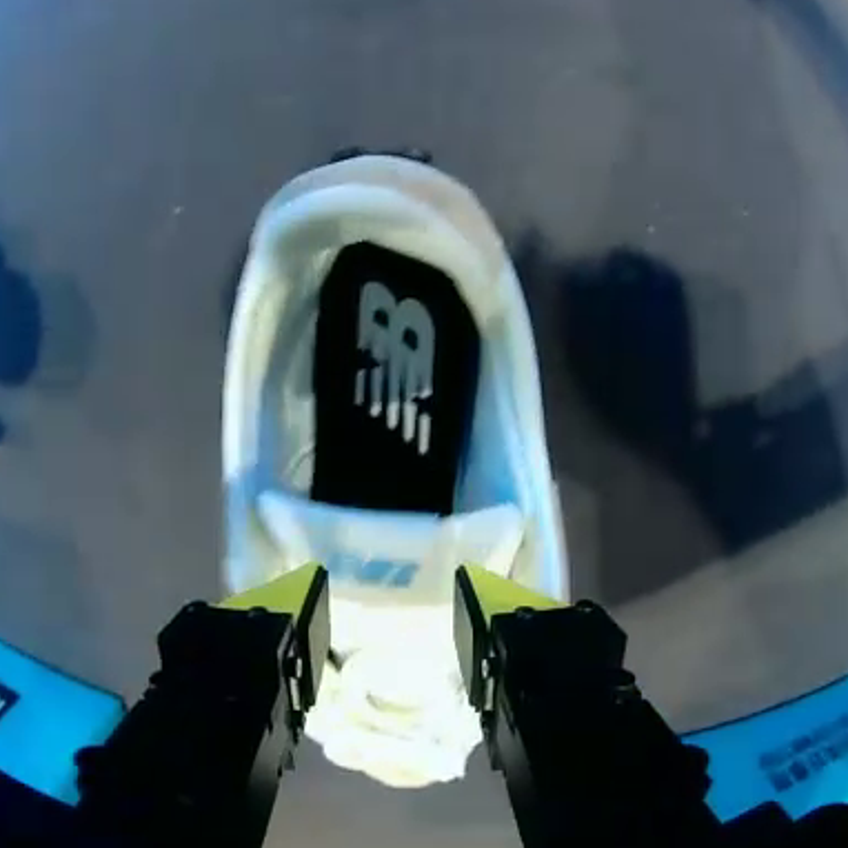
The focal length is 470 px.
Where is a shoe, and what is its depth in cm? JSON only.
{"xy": [385, 453], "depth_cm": 17.0}
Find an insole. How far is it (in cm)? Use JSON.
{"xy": [394, 336], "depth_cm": 16.2}
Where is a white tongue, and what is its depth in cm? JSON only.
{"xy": [380, 553], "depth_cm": 12.6}
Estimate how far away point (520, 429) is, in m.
0.12
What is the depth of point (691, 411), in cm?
20.2
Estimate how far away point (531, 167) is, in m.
0.19
